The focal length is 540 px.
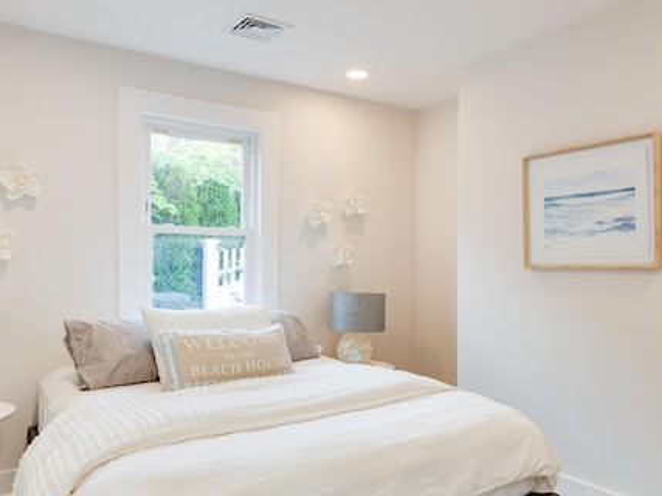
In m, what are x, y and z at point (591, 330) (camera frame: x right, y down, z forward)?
(1.34, 0.43, 2.74)

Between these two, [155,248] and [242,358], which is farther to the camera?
[155,248]

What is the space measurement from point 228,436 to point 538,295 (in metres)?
1.98

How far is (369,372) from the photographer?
2665mm

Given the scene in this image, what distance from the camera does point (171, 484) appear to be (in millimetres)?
1415

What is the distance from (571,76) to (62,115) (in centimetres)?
279

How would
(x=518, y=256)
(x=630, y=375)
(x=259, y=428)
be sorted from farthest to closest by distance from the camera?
(x=518, y=256), (x=630, y=375), (x=259, y=428)

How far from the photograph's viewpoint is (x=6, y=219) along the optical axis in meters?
2.94

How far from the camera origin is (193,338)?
2571 mm

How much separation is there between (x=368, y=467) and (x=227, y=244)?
92.5 inches

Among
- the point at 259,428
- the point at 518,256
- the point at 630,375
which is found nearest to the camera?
the point at 259,428

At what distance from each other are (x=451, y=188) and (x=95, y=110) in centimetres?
251

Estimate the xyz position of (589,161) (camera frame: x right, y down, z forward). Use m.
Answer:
(1.33, -0.44, 2.77)

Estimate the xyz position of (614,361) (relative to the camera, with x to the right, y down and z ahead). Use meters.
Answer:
(1.41, 0.57, 2.63)

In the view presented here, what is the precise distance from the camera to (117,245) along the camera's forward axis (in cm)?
324

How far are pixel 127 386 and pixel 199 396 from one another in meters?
0.53

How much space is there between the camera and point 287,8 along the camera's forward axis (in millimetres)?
2767

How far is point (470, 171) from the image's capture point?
347 cm

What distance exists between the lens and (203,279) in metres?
3.62

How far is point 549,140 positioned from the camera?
9.81 feet

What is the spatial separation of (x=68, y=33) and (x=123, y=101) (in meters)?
0.43

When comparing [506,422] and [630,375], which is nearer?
[506,422]

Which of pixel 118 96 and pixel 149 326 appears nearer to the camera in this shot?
pixel 149 326
